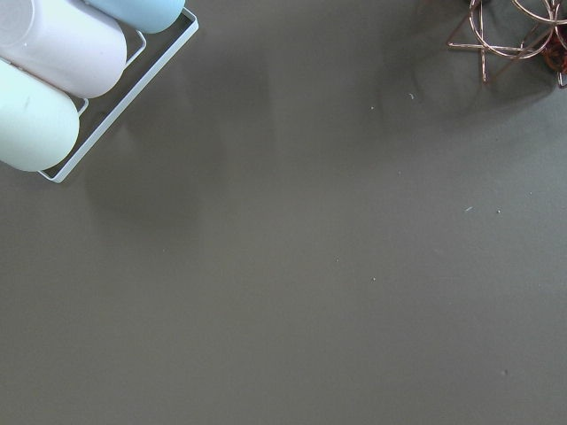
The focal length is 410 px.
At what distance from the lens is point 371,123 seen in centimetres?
44.6

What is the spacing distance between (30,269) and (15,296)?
1.13 inches

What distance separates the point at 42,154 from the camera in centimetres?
32.2

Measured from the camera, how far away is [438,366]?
414 mm

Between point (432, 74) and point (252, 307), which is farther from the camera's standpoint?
point (432, 74)

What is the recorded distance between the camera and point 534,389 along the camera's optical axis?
41.6cm

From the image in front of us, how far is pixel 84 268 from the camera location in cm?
40.9

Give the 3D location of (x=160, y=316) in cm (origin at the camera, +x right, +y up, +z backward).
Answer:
(-12.1, -10.0, -40.7)

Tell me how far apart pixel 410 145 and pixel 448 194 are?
66 millimetres

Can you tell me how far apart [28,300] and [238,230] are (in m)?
0.22

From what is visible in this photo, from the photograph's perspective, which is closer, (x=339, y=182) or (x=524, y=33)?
(x=339, y=182)

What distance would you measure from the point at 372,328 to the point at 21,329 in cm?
34.4

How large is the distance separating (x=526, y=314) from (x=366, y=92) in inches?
11.35

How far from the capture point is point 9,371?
0.39 metres

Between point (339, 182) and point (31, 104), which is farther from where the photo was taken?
point (339, 182)

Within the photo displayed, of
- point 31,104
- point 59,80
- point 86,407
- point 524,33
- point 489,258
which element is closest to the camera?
point 31,104

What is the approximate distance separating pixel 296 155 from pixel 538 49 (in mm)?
301

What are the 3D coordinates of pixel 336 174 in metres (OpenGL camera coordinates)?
(0.055, 0.042, -0.436)

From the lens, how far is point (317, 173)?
0.43m

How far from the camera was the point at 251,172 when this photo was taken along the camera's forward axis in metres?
0.43

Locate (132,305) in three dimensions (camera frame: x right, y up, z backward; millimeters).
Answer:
(-150, -89, -407)

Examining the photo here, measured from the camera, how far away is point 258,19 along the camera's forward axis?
45.5cm

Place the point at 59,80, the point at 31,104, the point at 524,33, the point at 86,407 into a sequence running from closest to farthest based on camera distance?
the point at 31,104 < the point at 59,80 < the point at 86,407 < the point at 524,33
